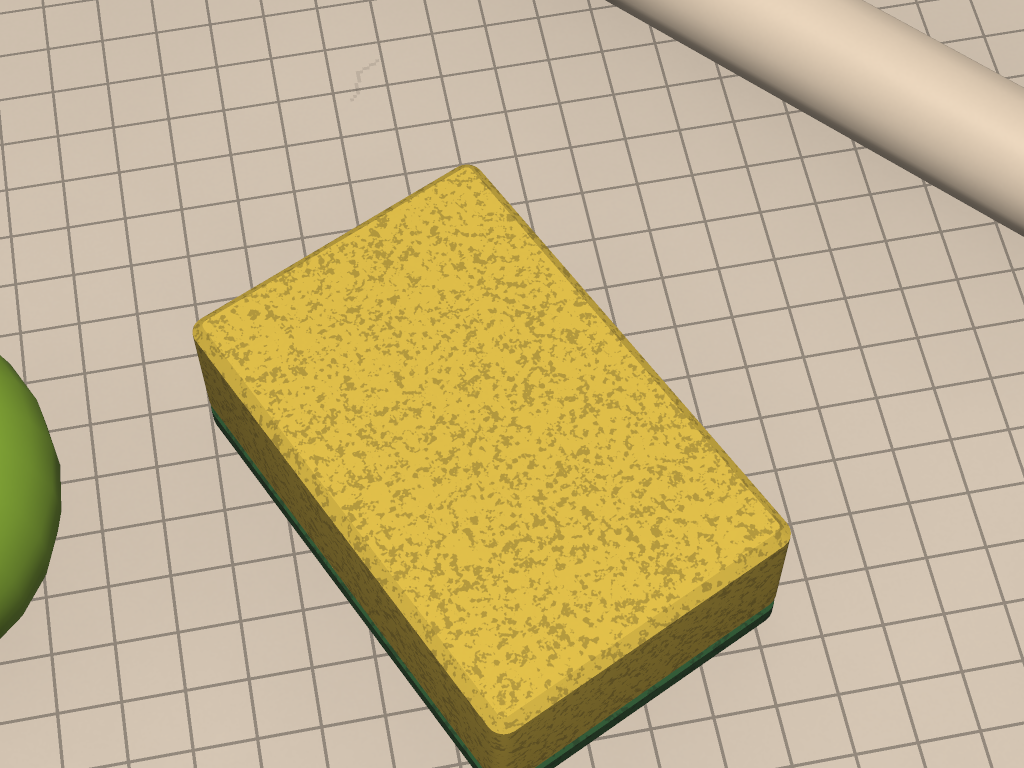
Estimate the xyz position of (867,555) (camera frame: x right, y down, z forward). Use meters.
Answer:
(0.064, 0.031, 0.399)

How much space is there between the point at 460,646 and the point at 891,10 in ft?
0.597

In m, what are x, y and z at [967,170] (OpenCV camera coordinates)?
(0.086, -0.040, 0.418)

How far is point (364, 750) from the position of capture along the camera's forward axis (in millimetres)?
381

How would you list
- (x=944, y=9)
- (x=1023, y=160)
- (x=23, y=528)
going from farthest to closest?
(x=944, y=9), (x=1023, y=160), (x=23, y=528)

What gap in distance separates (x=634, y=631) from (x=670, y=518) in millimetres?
21

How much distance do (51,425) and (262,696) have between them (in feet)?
0.224

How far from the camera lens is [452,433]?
37.3 centimetres

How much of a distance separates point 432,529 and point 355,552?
0.013 metres

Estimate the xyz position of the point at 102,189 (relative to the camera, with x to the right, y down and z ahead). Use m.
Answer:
(-0.081, -0.039, 0.438)

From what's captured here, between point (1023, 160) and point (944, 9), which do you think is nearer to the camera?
point (1023, 160)

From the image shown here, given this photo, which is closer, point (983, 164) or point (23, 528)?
point (23, 528)

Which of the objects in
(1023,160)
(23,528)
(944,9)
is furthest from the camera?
(944,9)

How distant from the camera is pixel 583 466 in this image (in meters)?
0.370

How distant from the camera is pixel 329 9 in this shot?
0.460 metres

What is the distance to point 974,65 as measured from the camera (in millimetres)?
423

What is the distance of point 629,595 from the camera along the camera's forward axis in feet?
1.175

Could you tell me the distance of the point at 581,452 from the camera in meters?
0.371

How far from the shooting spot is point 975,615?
393 mm

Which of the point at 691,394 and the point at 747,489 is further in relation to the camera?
the point at 691,394

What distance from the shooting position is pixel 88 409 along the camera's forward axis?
41.4 cm

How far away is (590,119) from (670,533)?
0.114 meters

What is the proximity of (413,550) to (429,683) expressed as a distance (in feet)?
0.081
